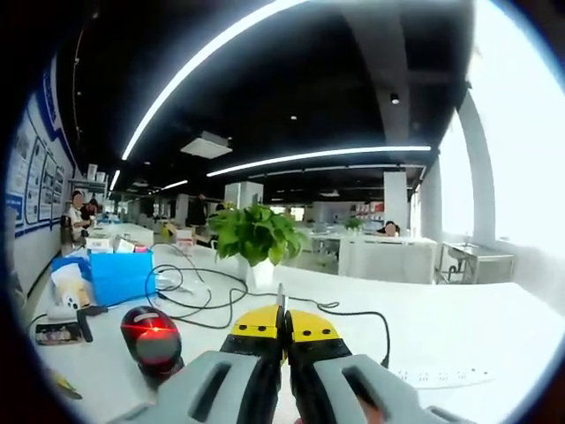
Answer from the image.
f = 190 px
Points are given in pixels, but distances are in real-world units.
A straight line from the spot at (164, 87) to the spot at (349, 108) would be 2.66 m long.
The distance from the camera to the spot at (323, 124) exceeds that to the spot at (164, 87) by 1.46 m.
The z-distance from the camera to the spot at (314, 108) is 2.53 m.
